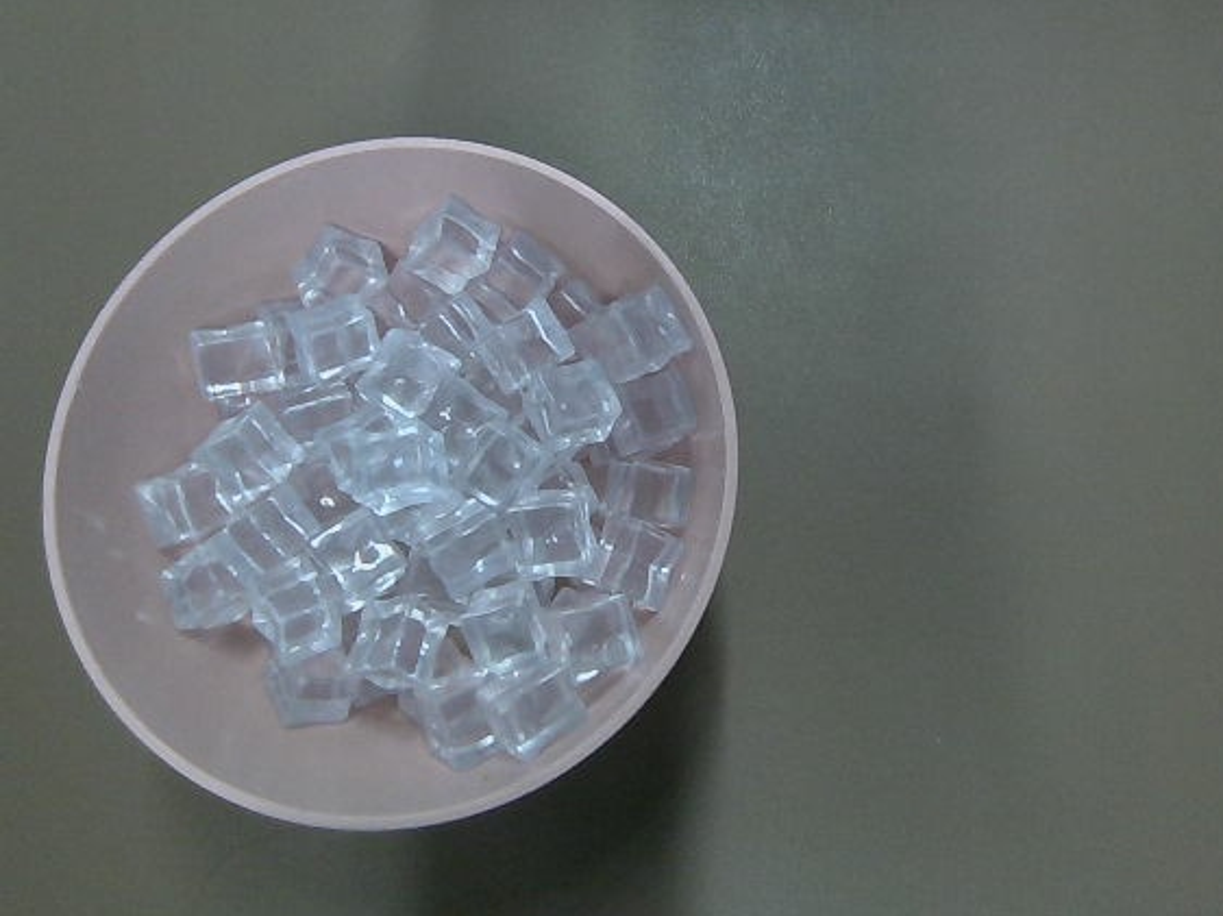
The pink bowl has a width of twenty centimetres.
The ice seen at column 344, row 266 has a width of three centimetres.
The range from the camera to the ice seen at column 344, row 266 is thirty-four centimetres.
The z-distance from the camera to the pink bowl is thirty-one centimetres.
